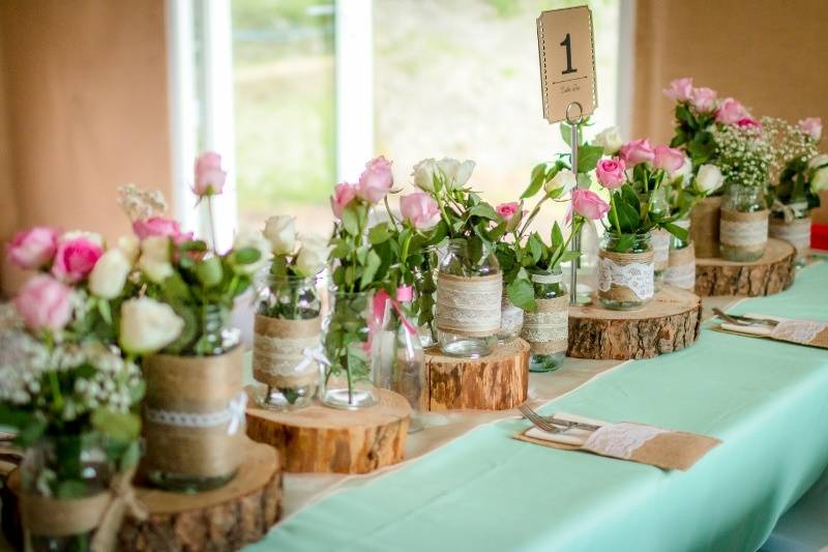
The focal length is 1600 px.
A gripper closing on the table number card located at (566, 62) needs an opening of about 0.08 metres.
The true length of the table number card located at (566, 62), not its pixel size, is 0.15 metres.
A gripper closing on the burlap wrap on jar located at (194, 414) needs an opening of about 0.10 metres.
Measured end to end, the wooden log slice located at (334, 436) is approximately 0.17 metres.
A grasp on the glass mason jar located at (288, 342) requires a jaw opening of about 0.07 metres.
